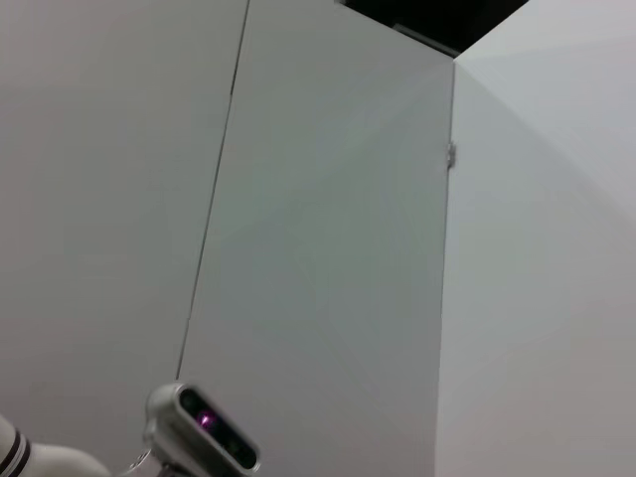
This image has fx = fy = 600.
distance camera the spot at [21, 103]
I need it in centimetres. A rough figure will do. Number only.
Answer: 73
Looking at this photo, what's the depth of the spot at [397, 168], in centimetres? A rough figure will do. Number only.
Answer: 99
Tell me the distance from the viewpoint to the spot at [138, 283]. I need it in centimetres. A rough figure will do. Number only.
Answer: 74
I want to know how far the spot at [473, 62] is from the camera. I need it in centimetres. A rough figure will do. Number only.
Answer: 107
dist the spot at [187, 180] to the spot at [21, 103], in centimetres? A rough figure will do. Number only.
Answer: 21
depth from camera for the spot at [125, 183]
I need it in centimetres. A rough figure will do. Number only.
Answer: 76
